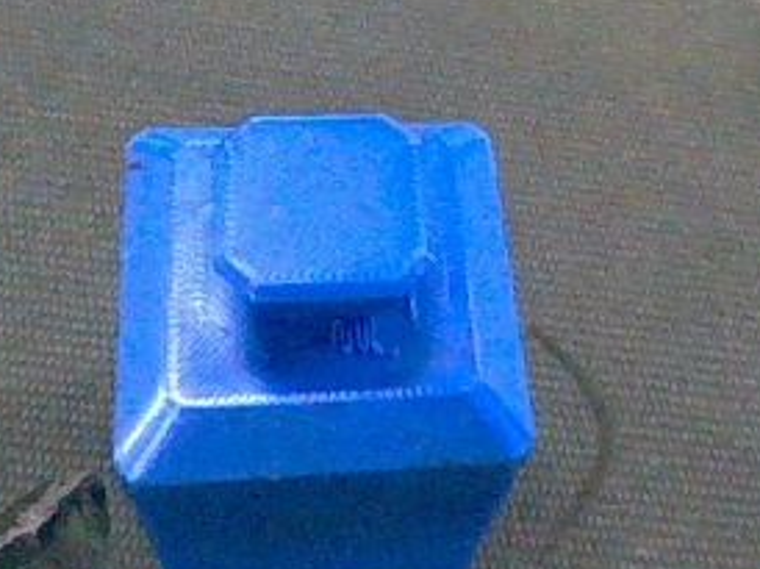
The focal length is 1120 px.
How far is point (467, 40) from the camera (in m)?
0.25
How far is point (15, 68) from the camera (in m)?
0.23
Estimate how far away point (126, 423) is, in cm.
12.3
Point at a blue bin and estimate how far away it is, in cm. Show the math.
Location: (320, 389)
Edges: (116, 377), (522, 342)
Span in the image = sqrt((522 - 116)**2 + (377 - 342)**2) = 408 px
Real span ~ 4.6 cm
Depth = focal length * real span / span in the image = 1120 * 4.6 / 408 = 12.6 cm
